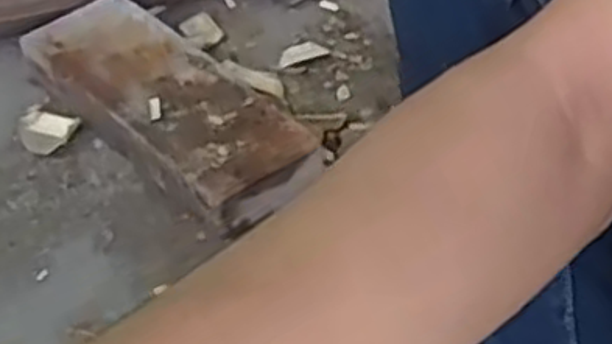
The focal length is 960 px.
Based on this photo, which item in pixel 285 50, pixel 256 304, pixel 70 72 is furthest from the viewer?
pixel 285 50

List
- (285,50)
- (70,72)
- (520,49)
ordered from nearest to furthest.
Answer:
1. (520,49)
2. (70,72)
3. (285,50)

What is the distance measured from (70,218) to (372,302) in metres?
0.634

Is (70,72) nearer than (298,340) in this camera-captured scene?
No

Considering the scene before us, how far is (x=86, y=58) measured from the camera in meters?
0.945

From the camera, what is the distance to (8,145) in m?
0.939

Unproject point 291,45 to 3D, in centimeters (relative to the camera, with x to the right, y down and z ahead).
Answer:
(-1.5, -13.8, 105.4)

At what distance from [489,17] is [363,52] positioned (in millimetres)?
577

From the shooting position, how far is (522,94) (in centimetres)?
33.5

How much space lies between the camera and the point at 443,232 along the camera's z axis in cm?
31.4

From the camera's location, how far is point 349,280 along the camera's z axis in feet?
0.937

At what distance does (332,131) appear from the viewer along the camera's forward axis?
953mm

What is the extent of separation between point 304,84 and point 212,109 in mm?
153

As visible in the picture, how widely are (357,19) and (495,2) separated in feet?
2.052

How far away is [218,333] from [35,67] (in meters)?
0.781

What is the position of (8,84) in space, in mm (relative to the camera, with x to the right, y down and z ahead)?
(-303, -89, 1000)

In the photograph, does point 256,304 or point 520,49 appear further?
point 520,49

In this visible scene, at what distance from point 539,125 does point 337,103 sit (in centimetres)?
66.5

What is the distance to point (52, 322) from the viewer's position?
780 millimetres

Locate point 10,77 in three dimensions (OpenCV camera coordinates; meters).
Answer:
(-0.304, -0.098, 1.007)

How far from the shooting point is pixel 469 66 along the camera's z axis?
0.368 metres

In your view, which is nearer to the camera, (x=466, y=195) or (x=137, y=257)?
(x=466, y=195)

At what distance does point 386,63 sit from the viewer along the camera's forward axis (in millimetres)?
1056
